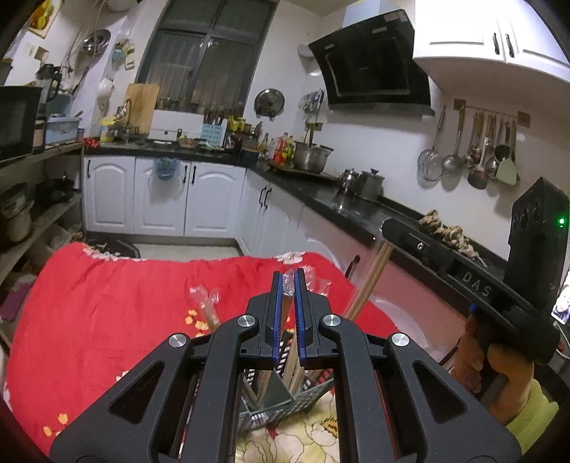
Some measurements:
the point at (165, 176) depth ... 1282 mm
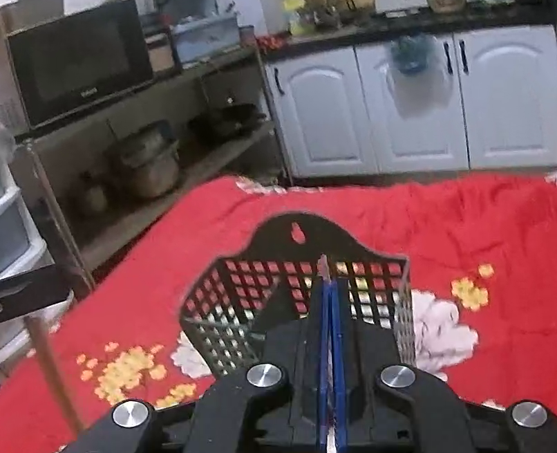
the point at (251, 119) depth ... 1810 mm
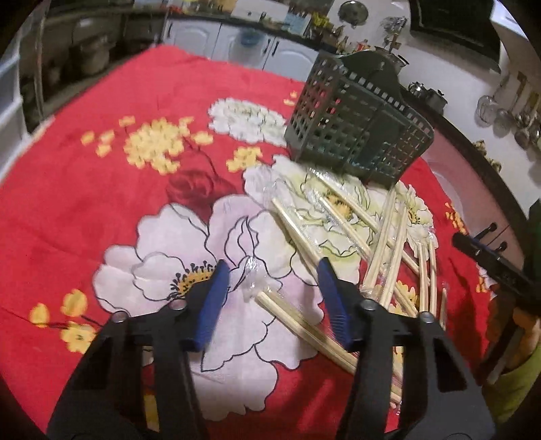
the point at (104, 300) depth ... 81 mm
